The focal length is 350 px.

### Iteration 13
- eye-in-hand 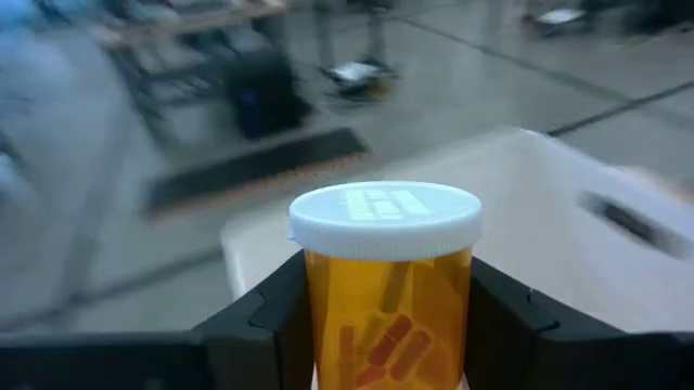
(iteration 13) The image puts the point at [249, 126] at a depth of 219.3cm.

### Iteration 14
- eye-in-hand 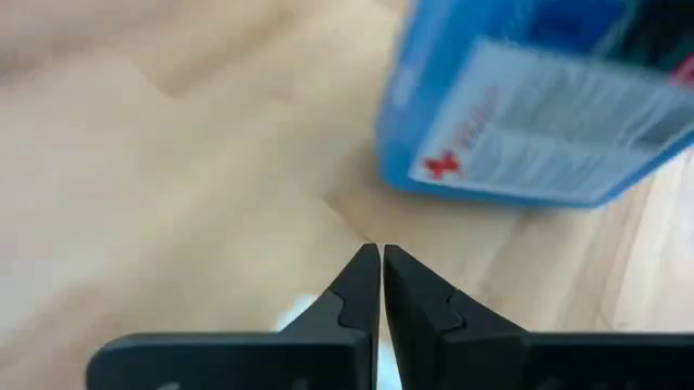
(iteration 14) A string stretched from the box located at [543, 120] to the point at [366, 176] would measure 9.8cm.
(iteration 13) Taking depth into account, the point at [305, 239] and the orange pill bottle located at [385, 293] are 1.9cm apart.
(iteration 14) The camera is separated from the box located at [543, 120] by 14.5cm.
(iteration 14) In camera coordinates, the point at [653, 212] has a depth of 28.2cm.
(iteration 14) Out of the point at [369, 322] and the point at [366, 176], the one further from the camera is the point at [366, 176].
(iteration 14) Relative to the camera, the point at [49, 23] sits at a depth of 18.4cm.
